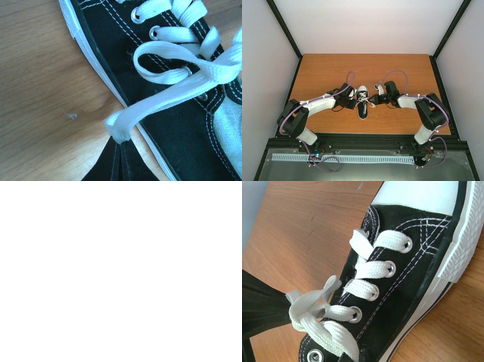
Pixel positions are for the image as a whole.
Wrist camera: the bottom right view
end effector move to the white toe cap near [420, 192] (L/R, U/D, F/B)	Right by 0.035 m; up by 0.077 m; forward by 0.051 m
